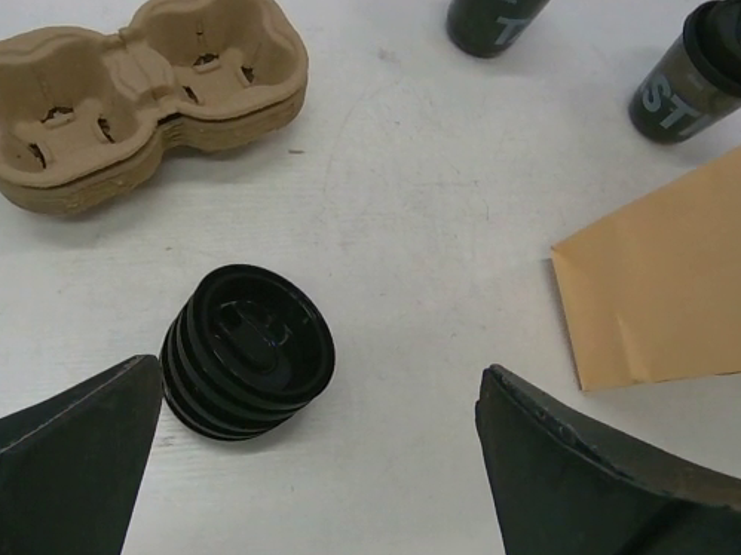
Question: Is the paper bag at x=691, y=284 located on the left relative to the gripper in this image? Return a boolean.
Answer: false

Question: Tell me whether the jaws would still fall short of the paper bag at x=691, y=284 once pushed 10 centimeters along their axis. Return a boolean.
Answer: true

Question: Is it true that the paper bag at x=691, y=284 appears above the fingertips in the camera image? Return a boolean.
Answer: true

